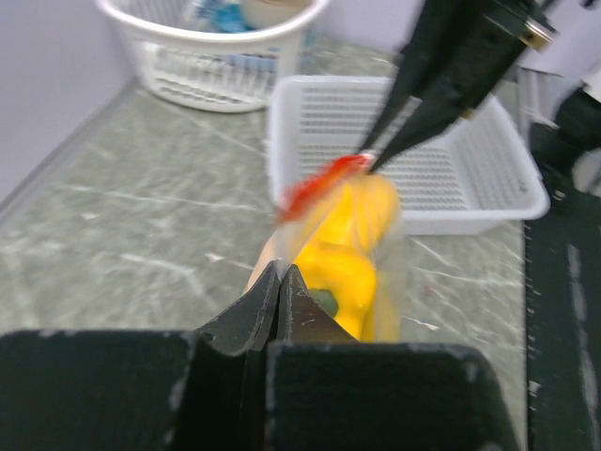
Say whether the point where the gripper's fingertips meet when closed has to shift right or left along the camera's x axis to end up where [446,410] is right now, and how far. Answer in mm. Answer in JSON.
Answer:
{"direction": "right", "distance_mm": 18}

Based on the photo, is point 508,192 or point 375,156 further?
point 508,192

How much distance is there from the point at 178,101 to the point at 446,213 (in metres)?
0.490

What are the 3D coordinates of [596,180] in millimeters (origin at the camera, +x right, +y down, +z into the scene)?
(501, -79, 612)

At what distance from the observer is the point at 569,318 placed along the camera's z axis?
0.478 metres

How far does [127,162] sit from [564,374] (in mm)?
676

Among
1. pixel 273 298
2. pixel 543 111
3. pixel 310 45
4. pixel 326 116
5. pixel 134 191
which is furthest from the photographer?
pixel 543 111

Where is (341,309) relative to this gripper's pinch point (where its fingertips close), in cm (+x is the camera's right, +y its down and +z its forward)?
(2.7, 2.3, 3.6)

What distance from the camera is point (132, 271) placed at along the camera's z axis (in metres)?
0.484

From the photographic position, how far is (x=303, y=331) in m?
0.082

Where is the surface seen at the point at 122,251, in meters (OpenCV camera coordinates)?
(-0.241, 0.032, 0.499)

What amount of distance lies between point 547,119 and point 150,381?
34.11 inches

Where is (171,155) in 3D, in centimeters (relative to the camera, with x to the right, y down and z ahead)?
(-20.9, -11.8, 59.9)

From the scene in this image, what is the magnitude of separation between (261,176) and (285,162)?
4.00 inches

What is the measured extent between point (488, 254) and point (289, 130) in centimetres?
35.0

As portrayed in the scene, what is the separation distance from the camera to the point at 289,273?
0.130 meters

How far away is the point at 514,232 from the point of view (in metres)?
0.554

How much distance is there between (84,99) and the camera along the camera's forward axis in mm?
632

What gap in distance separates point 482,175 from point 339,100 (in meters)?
0.250

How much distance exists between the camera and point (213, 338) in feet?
0.246

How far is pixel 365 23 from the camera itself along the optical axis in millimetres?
822

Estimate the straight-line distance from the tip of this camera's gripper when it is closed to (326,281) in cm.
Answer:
4.2

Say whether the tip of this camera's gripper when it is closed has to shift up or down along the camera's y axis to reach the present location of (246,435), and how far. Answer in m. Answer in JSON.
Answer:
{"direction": "down", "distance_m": 0.020}

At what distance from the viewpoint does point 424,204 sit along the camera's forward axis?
1.857 feet

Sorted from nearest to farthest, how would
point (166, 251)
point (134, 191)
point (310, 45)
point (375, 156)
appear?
1. point (375, 156)
2. point (166, 251)
3. point (134, 191)
4. point (310, 45)

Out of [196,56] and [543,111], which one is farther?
[543,111]

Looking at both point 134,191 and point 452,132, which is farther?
point 452,132
